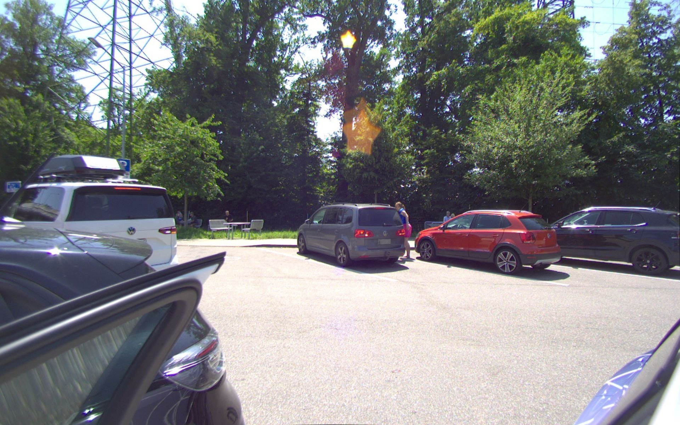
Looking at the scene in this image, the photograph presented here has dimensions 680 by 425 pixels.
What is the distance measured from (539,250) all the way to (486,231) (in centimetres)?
124

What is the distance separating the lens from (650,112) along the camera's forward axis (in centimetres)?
2309

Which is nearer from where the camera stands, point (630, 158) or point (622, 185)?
point (630, 158)

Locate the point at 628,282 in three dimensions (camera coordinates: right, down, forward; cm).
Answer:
(605, 147, 727)

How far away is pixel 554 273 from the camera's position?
8102mm

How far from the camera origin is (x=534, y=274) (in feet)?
26.6

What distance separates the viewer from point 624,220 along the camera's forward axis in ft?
29.7

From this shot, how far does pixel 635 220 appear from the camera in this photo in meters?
8.75

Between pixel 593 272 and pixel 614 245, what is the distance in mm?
1204

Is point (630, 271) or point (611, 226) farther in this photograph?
point (611, 226)

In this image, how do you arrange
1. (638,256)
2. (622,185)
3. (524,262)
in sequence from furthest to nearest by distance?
(622,185) → (638,256) → (524,262)

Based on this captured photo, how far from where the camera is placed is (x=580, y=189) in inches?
698

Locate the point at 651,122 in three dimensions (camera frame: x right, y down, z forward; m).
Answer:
(20.46, -5.36, 22.78)

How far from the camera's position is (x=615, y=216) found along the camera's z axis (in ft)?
29.7

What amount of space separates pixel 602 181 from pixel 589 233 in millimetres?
13897

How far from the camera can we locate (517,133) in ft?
55.2

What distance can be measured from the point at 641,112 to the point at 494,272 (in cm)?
2165

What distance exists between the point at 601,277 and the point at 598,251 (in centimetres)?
178

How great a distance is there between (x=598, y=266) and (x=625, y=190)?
1417 centimetres

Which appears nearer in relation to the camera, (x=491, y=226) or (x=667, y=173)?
(x=491, y=226)

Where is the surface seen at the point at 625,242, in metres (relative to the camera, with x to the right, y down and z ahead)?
(7.26, 0.81, 8.81)

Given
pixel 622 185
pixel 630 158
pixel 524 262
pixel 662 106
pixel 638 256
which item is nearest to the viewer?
pixel 524 262

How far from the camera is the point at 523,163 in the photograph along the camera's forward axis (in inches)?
709
